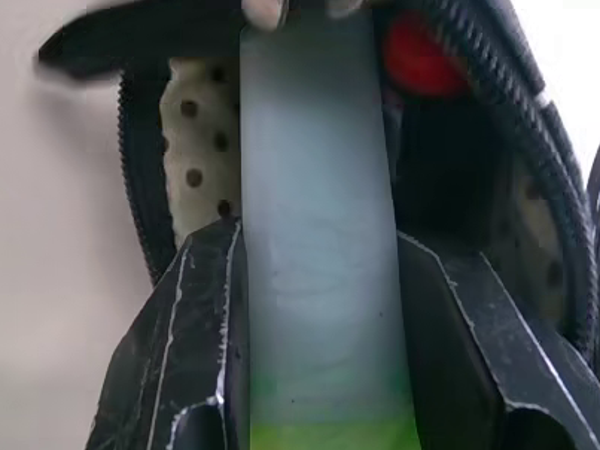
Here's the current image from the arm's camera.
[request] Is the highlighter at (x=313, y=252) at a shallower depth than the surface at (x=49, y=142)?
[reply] Yes
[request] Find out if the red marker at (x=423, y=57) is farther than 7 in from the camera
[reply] No
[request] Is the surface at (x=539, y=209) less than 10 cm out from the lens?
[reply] Yes
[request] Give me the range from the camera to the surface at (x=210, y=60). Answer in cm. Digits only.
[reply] 10.4
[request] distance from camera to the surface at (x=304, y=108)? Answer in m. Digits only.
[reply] 0.091
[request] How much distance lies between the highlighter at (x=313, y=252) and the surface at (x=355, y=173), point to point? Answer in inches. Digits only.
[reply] 0.5
